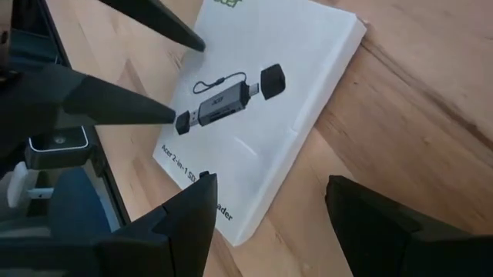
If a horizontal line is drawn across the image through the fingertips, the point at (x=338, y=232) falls below it.
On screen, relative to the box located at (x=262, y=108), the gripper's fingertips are lower.
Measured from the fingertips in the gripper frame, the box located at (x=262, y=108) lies 5 millimetres left, 28 millimetres up and 20 millimetres forward.
